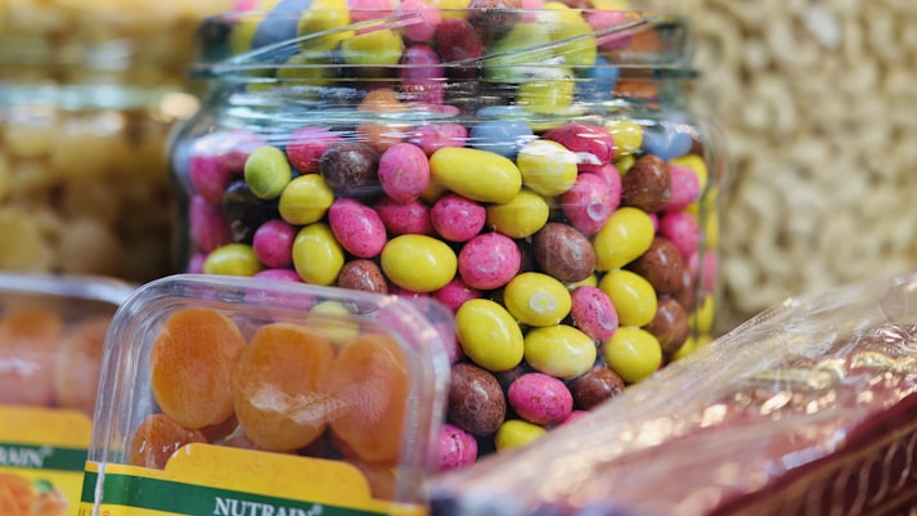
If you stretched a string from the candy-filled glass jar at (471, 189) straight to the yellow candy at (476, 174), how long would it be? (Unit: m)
About 0.005 meters
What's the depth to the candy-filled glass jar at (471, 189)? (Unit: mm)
About 553 millimeters
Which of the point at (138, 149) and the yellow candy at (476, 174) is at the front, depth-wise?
The yellow candy at (476, 174)
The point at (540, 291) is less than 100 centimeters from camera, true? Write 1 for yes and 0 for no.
1
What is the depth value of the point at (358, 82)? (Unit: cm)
About 58.2 centimeters
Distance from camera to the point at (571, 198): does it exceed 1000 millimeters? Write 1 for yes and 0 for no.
0
